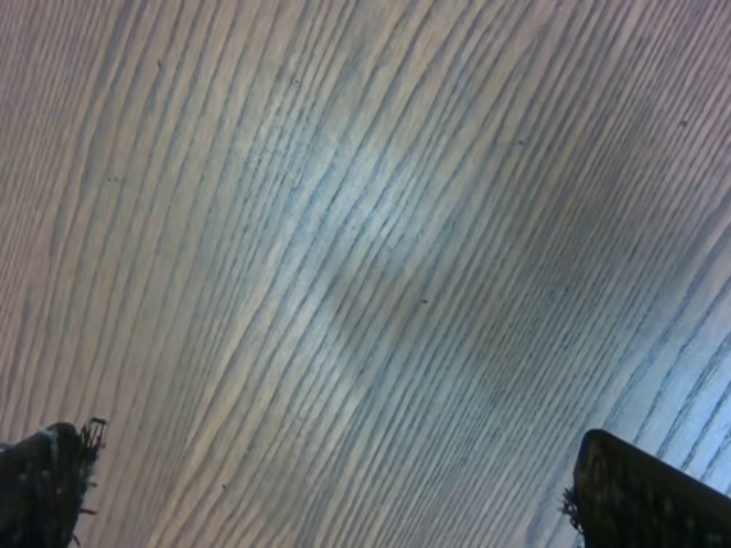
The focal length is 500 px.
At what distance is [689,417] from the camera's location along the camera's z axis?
21.4 cm

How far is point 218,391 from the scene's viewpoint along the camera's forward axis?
24.9 centimetres

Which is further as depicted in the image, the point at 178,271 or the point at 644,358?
the point at 178,271

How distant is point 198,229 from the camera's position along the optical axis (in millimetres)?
241

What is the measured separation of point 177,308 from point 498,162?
170 mm

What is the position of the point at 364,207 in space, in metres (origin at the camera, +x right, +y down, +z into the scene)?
(-0.001, -0.030, 0.227)

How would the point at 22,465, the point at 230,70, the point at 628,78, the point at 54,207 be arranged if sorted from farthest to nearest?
the point at 54,207, the point at 230,70, the point at 628,78, the point at 22,465

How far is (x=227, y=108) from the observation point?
0.762 feet

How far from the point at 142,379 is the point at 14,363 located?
0.082m

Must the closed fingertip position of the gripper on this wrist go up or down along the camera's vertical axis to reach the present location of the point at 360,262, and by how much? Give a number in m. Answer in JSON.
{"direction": "up", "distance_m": 0.040}

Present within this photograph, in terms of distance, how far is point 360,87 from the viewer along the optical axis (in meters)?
0.221

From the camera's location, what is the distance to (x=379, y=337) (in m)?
0.232

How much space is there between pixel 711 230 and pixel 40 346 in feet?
1.087

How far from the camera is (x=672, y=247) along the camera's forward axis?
0.682ft

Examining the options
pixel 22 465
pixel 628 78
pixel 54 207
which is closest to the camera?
pixel 22 465

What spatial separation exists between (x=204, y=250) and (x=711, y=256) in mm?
223

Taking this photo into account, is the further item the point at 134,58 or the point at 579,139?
the point at 134,58

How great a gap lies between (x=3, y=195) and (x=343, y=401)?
216 mm

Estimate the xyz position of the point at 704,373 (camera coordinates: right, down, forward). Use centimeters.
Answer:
(14.0, 4.1, 21.1)

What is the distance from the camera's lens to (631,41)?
202 mm

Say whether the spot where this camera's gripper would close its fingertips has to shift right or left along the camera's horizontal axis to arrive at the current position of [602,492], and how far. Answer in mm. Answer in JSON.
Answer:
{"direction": "right", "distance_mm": 47}

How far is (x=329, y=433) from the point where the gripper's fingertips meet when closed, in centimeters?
15.3

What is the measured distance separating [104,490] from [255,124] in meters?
0.218

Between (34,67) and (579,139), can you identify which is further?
(34,67)

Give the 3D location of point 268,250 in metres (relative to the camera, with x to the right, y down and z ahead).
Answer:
(-0.047, -0.011, 0.236)

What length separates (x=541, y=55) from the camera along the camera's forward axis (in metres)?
0.208

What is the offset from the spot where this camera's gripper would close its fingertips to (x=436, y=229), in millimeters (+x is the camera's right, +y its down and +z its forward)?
(37, -55, 128)
